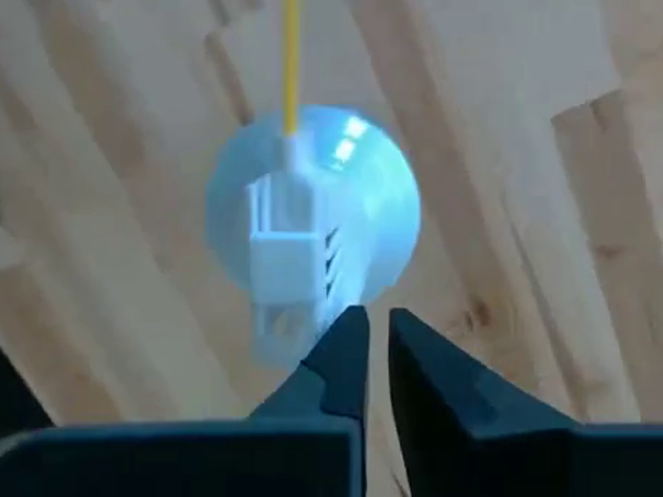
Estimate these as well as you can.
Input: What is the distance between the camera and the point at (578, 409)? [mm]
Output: 336 millimeters
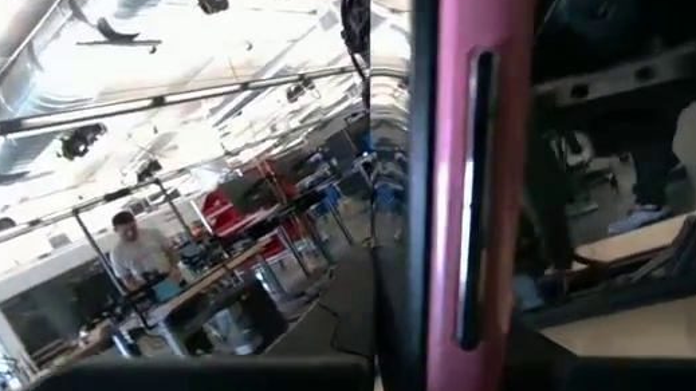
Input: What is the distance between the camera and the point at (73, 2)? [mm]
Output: 3028 millimeters
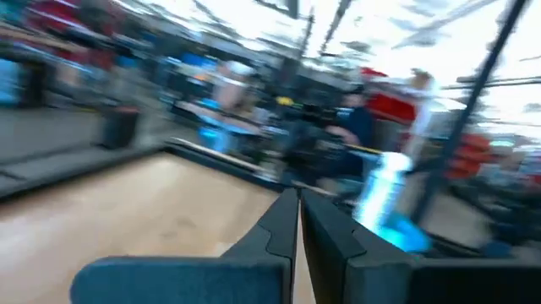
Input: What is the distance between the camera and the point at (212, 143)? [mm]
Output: 2543 millimeters
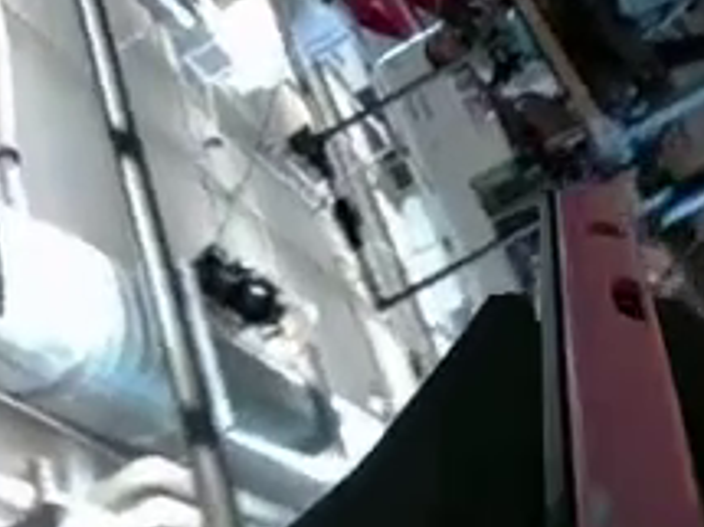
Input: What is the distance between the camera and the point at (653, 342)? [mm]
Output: 85 millimeters
